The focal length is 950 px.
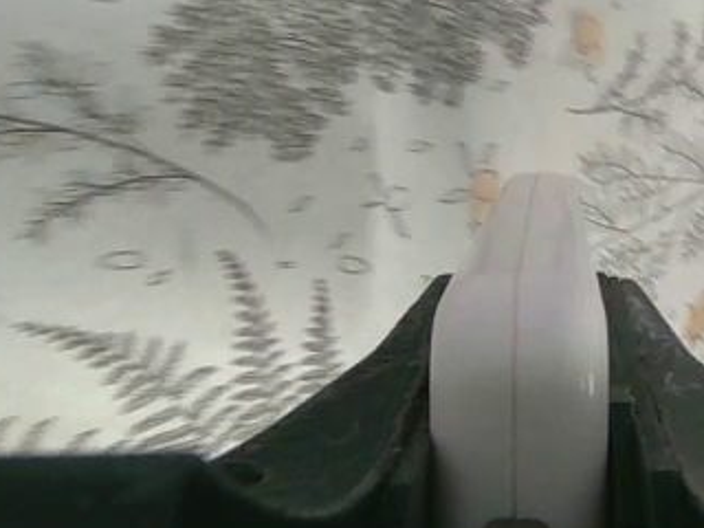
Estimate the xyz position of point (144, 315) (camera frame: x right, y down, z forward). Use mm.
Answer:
(-42, 10, 216)

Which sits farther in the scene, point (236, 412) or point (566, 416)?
point (236, 412)

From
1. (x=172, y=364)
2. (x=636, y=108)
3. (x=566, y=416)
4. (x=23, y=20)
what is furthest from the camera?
(x=636, y=108)

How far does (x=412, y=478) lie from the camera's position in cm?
8.4

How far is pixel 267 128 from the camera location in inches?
8.79

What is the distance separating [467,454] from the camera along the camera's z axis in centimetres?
8.7

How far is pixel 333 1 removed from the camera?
22.5 centimetres

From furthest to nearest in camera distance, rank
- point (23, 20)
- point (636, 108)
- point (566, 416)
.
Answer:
point (636, 108) > point (23, 20) > point (566, 416)

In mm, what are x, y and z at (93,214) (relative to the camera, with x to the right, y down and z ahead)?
(-50, -11, 205)

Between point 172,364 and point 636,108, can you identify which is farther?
point 636,108

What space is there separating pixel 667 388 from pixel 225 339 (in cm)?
14.5

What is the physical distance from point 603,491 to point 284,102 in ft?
0.50

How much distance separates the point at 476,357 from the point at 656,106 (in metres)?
0.25

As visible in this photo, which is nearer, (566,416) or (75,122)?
(566,416)

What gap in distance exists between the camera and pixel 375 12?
9.19 inches

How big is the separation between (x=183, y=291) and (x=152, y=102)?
4.2cm

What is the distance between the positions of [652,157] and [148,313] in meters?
0.18

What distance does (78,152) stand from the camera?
0.20 m

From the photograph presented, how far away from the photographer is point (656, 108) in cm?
31.1

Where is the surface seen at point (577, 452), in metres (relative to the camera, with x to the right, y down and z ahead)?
(0.021, 0.017, 0.085)

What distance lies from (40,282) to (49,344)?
0.01 meters

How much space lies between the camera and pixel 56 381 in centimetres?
20.8

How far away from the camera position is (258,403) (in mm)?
239
